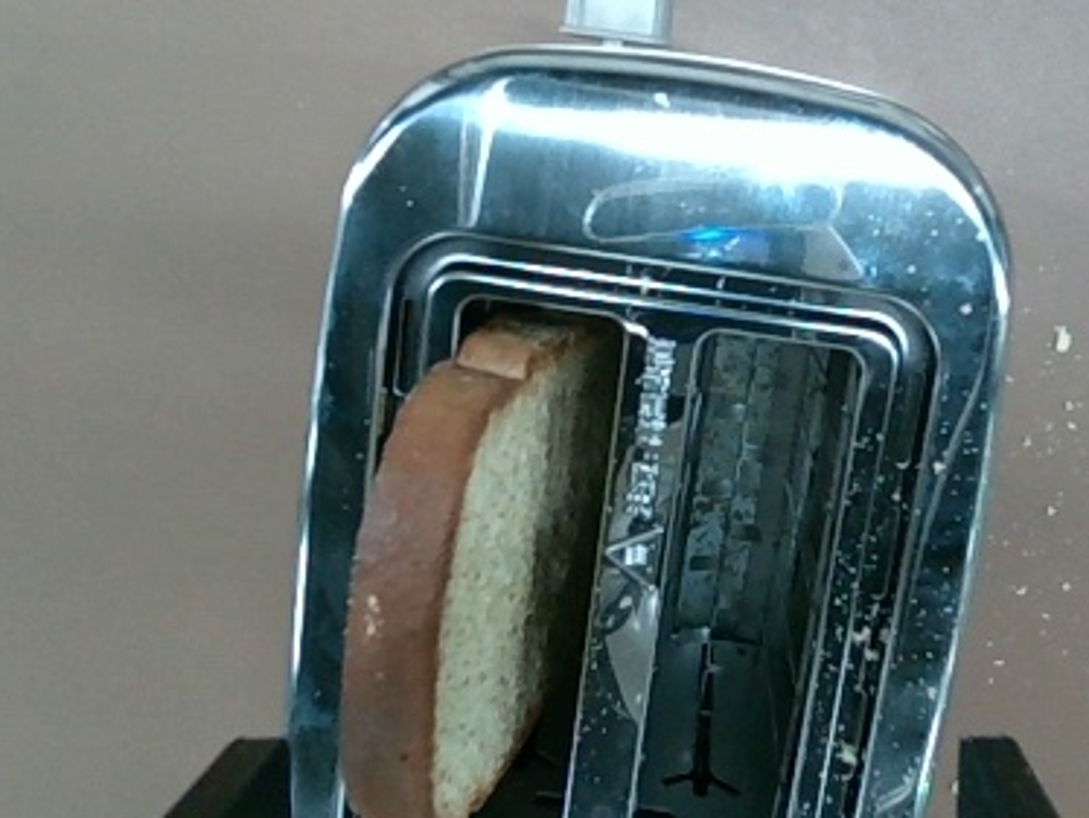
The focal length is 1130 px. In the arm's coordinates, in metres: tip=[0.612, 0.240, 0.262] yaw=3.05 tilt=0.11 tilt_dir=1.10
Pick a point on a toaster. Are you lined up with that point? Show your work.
Toaster: pixel (647, 528)
Spot straight below the gripper: (667, 545)
Offset right in the image ≈ -0.004 m
Offset up in the image ≈ 0.004 m
Image right, in the arm's axes = (cos(yaw), sin(yaw)) = (cos(3.05), sin(3.05)) = (-0.996, 0.091)
Image up, in the arm's axes = (-sin(yaw), cos(yaw)) = (-0.091, -0.996)
Move = offset right · image right + offset up · image up = -0.004 · (-0.996, 0.091) + 0.004 · (-0.091, -0.996) = (0.004, -0.004) m
Target = tip + move = (0.612, 0.240) + (0.004, -0.004) = (0.616, 0.236) m
Length of the move = √(0.004² + (-0.004)²) = 0.006 m
Lined up (within 0.02 m)? 0.006 < 0.02, so yes
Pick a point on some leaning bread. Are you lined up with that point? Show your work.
Leaning bread: pixel (470, 569)
Spot straight below the gripper: (667, 545)
Offset right in the image ≈ -0.036 m
Offset up in the image ≈ 0.008 m (measured parallel to the ground, though from here the point appears below the landing spot)
Image right, in the arm's axes = (cos(yaw), sin(yaw)) = (cos(3.05), sin(3.05)) = (-0.996, 0.091)
Image up, in the arm's axes = (-sin(yaw), cos(yaw)) = (-0.091, -0.996)
Move = offset right · image right + offset up · image up = -0.036 · (-0.996, 0.091) + 0.008 · (-0.091, -0.996) = (0.035, -0.011) m
Target = tip + move = (0.612, 0.240) + (0.035, -0.011) = (0.647, 0.229) m
Length of the move = √(0.035² + (-0.011)²) = 0.037 m
Lined up (within 0.02 m)? 0.037 ≥ 0.02, so no
